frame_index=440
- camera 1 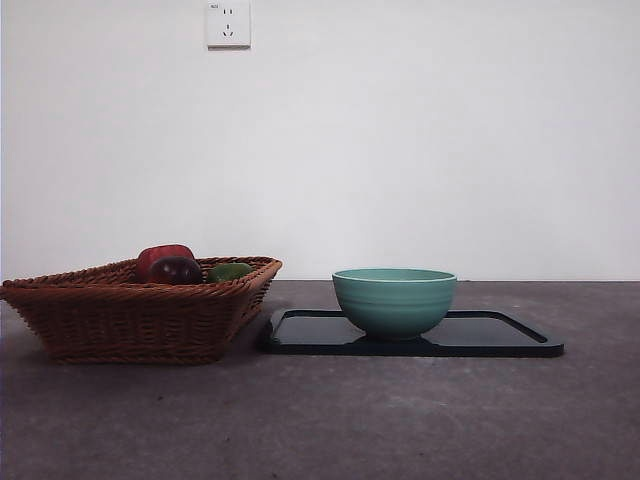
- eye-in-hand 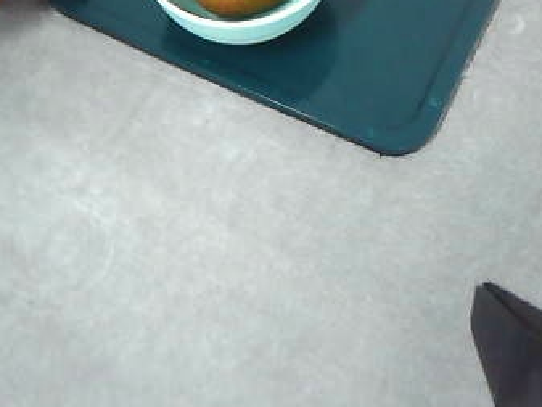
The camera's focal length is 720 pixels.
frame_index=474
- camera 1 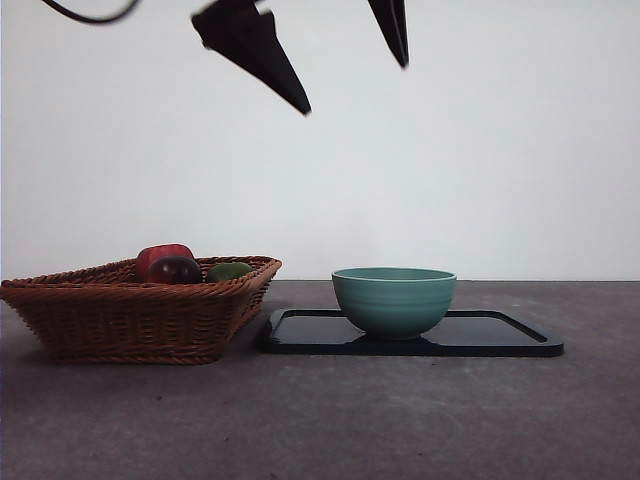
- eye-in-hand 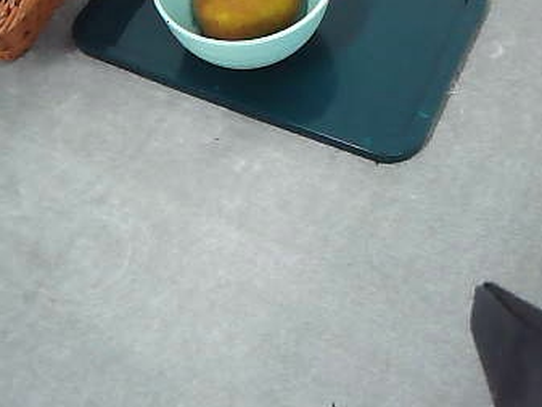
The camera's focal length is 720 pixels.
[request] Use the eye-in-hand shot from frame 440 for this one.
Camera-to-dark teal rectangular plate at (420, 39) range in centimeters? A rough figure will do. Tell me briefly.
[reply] Depth: 44 centimetres.
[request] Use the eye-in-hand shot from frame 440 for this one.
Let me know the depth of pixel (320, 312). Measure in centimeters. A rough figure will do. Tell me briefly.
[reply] Looks like 39 centimetres.
